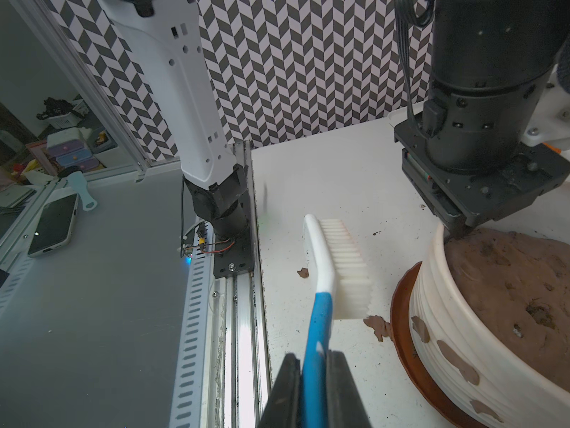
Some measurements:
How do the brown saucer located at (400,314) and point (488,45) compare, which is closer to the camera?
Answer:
point (488,45)
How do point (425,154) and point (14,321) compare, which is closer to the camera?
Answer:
point (425,154)
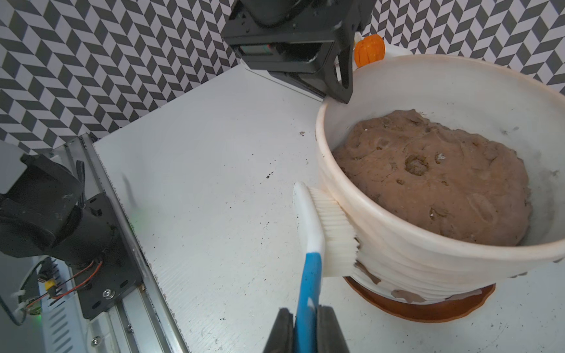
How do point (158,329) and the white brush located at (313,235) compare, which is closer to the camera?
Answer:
the white brush located at (313,235)
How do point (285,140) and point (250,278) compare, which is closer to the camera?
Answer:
point (250,278)
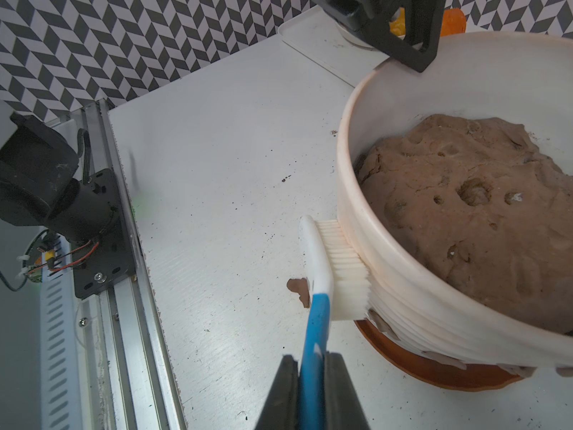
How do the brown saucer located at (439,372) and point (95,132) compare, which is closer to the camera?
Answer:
the brown saucer located at (439,372)
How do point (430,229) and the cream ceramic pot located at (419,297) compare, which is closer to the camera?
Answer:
the cream ceramic pot located at (419,297)
